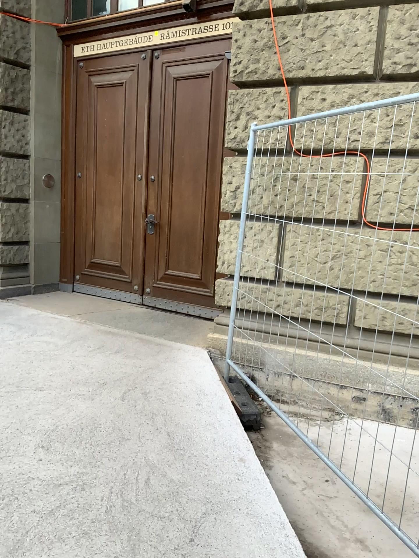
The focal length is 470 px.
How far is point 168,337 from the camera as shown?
4203mm

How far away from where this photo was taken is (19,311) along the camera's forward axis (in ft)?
15.8

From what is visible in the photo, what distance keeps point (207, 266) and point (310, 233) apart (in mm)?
1518

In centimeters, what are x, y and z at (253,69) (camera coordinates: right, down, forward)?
(33, -160, 360)

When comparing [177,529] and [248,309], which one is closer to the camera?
[177,529]

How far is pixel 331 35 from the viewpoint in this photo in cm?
332

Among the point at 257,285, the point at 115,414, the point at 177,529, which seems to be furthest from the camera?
the point at 257,285

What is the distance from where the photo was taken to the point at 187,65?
4.87 m

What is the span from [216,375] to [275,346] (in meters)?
0.56

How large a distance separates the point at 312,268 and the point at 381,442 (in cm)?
131

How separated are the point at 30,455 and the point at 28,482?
22cm

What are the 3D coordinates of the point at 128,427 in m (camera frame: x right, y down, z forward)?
(-0.47, 0.87, 2.69)

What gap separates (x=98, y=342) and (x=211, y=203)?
5.90ft

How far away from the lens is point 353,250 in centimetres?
338

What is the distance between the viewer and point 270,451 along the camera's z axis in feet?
9.77

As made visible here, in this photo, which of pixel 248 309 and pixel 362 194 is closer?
pixel 362 194

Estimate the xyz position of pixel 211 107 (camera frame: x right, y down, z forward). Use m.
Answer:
(0.01, -1.71, 4.66)

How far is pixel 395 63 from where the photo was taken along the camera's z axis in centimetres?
323

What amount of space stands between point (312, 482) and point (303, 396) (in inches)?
40.9

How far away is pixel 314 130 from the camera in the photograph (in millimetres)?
3391

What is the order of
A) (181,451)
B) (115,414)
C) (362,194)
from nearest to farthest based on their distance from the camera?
(181,451)
(115,414)
(362,194)

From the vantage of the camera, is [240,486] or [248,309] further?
[248,309]

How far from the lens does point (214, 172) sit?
4703 millimetres
